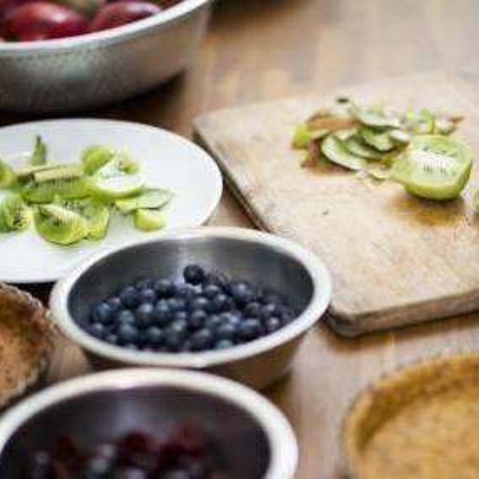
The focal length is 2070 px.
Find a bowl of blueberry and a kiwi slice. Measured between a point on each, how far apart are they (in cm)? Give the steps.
Bowl of blueberry: pixel (195, 302), depth ≈ 121.8 cm
Kiwi slice: pixel (434, 166), depth ≈ 141.1 cm
Difference in the image plane ≈ 17.3 cm
Depth difference = 141.1 - 121.8 = 19.3 cm
Distance = √(difference in the image plane² + depth difference²) = √(17.3² + 19.3²) = 25.9 cm
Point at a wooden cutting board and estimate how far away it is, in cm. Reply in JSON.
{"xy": [406, 228], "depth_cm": 137.3}
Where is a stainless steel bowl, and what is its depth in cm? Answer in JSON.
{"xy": [211, 255], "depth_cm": 127.5}
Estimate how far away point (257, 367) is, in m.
1.188
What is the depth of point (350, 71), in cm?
163.4
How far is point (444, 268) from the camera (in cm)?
131.9
